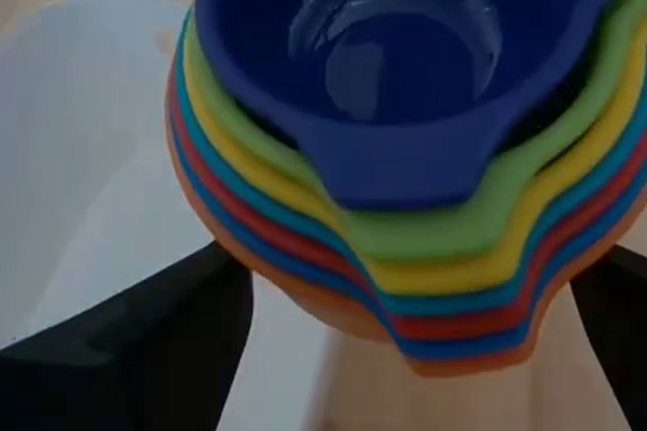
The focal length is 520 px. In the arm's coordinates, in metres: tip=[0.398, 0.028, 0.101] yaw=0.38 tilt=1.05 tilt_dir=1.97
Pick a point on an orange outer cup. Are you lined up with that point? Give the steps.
Orange outer cup: at (321, 303)
Where the gripper would land if lowered straight down: (418, 400)
Error right in the picture ≈ -0.017 m
Error up in the picture ≈ -0.022 m (measured parallel to the ground, though from here the point appears above the landing spot)
Picture right, in the arm's axes = (cos(yaw), sin(yaw)) = (cos(0.38), sin(0.38)) = (0.929, 0.371)
Picture up, in the arm's axes = (-sin(yaw), cos(yaw)) = (-0.371, 0.929)
Move = error right × picture right + error up × picture up = -0.017 × (0.929, 0.371) + (-0.022) × (-0.371, 0.929) = (-0.008, -0.027) m
Target = tip + move = (0.398, 0.028) + (-0.008, -0.027) = (0.390, 0.001) m
Length of the move = √((-0.008)² + (-0.027)²) = 0.028 m
Lined up (within 0.02 m)? 0.028 ≥ 0.02, so no
